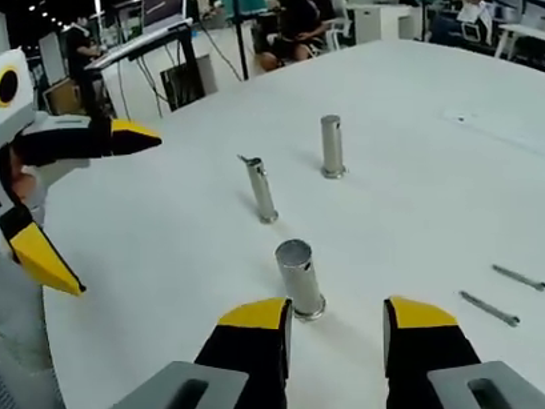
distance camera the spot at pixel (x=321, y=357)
By my estimate, the spot at pixel (x=321, y=357) is 16.0 centimetres from the camera.

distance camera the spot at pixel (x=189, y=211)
By my estimate, the spot at pixel (x=189, y=211) is 29.5 centimetres from the camera.

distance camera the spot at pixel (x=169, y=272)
By my estimate, the spot at pixel (x=169, y=272) is 23.6 centimetres from the camera.

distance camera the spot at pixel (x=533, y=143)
By my estimate, the spot at pixel (x=533, y=143) is 26.3 centimetres from the camera.

